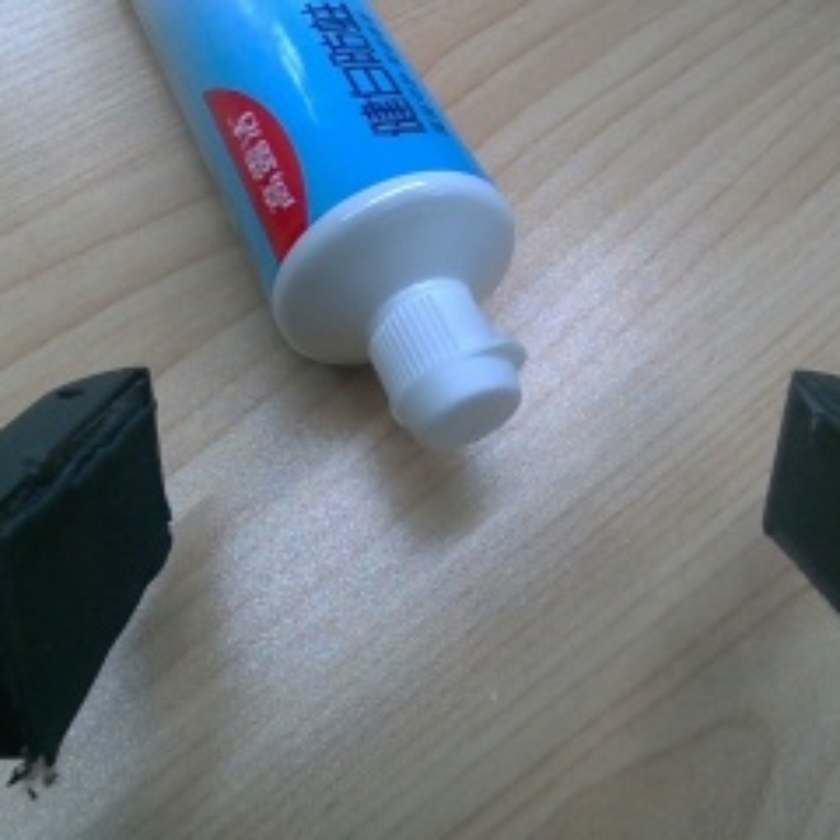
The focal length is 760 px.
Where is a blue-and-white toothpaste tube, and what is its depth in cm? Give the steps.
Position in the image: (365, 201)
Edge pixels: (250, 245), (464, 149)
Size in the image = √((464 − 250)² + (245 − 149)²) = 235 px
Real size ≈ 3.3 cm
Distance from the camera = focal length × real size ÷ size in the image = 760 × 3.3 ÷ 235 = 10.7 cm
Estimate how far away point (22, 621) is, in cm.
6.6
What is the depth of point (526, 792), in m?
0.103
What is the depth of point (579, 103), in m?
0.160
